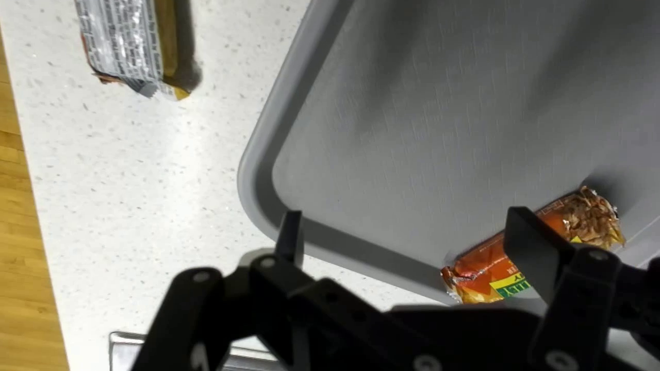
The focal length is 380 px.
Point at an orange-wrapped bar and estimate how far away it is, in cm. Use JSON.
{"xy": [484, 273], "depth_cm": 27.2}
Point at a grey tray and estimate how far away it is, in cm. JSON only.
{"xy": [423, 134], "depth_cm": 23.5}
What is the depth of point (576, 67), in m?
0.211
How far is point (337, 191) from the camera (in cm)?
26.0
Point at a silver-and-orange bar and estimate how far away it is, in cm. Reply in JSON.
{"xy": [123, 38], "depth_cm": 17.8}
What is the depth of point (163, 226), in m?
0.281
